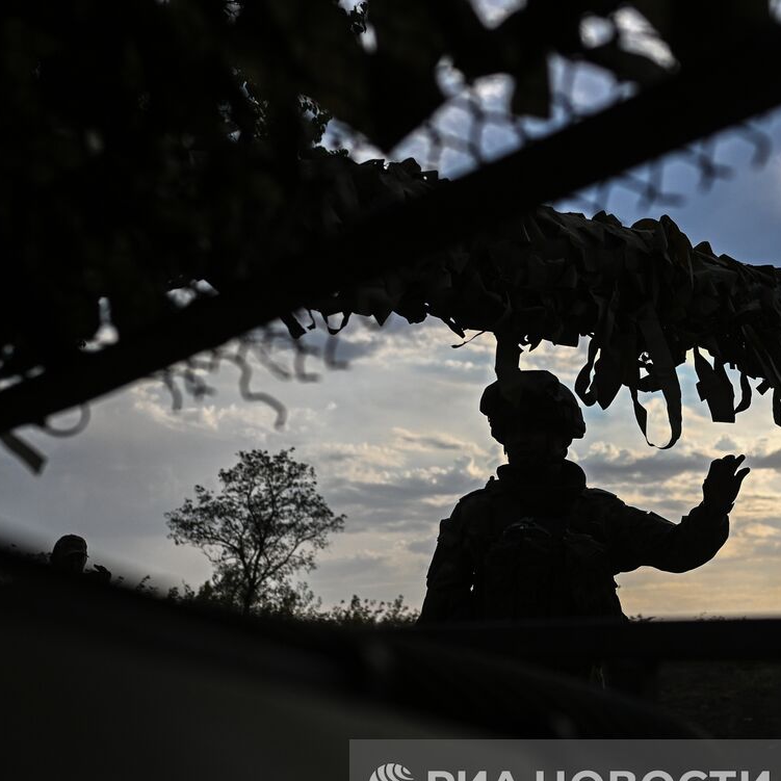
farther of the spot at pixel (x=137, y=73) and the soldier's helmet @ (x=531, y=404)	the soldier's helmet @ (x=531, y=404)
the silhouetted soldier @ (x=557, y=525) z distance from camera	13ft
more remote of the spot at pixel (x=179, y=208) and the netting-covered gun barrel	the netting-covered gun barrel
the spot at pixel (x=613, y=142) camera range	5ft
depth reading for the spot at pixel (x=174, y=253)	5ft
range the netting-covered gun barrel @ (x=645, y=309) to the silhouetted soldier @ (x=557, y=525)	2ft
